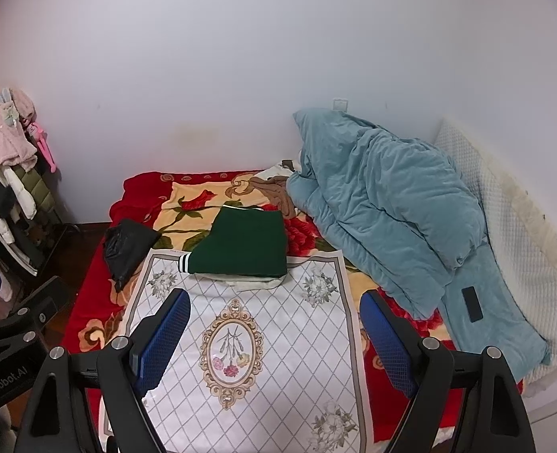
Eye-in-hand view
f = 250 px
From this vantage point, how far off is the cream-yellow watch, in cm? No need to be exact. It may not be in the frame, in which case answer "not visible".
not visible
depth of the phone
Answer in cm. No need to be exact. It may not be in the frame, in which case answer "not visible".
85
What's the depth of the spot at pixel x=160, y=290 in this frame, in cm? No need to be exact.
100
